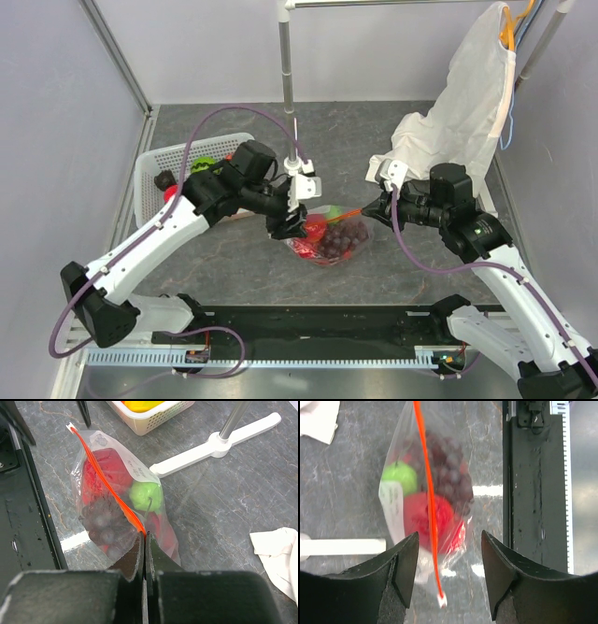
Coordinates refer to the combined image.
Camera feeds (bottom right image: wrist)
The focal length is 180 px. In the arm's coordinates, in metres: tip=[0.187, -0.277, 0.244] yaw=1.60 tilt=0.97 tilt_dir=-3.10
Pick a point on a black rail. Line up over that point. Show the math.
Black rail: at (533, 494)
Where the gripper would land: (453, 532)
Gap right in the picture ≈ 0.169 m
Gap up in the picture ≈ 0.081 m
Picture right, in the arm's axes = (cos(yaw), sin(yaw)) = (cos(1.60), sin(1.60)) = (-0.029, 1.000)
Picture up, in the arm's axes = (-sin(yaw), cos(yaw)) = (-1.000, -0.029)
Move = gap right × picture right + gap up × picture up = 0.169 × (-0.029, 1.000) + 0.081 × (-1.000, -0.029) = (-0.086, 0.167) m
Target = tip + move = (0.187, -0.277) + (-0.086, 0.167) = (0.101, -0.110) m
Length of the move = √((-0.086)² + 0.167²) = 0.188 m
Lined up before the move (within 0.02 m)? 0.188 ≥ 0.02, so no
